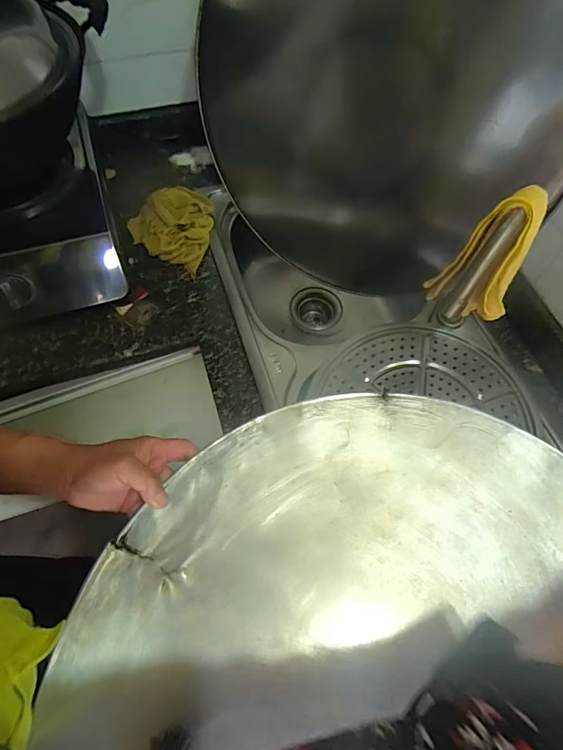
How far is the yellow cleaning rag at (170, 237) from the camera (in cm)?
70.7
